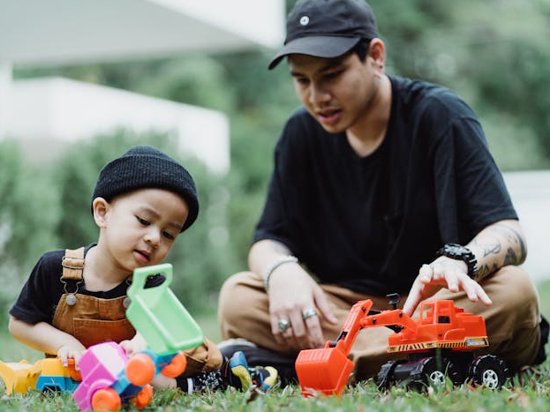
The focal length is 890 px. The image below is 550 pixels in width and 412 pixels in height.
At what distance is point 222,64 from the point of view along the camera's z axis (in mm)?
29291

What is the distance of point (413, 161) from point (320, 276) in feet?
2.91

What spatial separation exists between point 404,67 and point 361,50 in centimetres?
2478

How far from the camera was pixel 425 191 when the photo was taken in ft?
13.7

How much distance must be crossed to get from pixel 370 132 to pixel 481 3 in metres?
25.7

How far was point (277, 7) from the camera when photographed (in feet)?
47.5

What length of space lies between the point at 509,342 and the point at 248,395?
126cm

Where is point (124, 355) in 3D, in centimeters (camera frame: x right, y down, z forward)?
(-52, 52, 305)

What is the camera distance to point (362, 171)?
4369mm

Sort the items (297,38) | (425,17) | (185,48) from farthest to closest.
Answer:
(425,17), (185,48), (297,38)

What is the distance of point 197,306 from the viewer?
10.4m

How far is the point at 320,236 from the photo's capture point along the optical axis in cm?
461

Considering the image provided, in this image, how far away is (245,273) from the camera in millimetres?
4481

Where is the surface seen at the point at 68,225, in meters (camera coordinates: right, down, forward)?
(-2.29, 0.21, 9.77)

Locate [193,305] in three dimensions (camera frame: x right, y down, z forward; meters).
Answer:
(-0.95, 1.17, 10.35)

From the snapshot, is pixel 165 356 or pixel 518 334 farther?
pixel 518 334

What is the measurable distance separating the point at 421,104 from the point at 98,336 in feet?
6.09

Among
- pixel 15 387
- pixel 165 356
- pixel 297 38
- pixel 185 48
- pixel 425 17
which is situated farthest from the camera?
pixel 425 17

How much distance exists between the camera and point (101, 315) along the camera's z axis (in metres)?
3.52

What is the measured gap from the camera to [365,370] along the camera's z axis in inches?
155

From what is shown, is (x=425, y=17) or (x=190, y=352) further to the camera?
(x=425, y=17)

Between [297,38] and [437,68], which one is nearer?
[297,38]

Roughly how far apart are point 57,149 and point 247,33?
10.5 feet
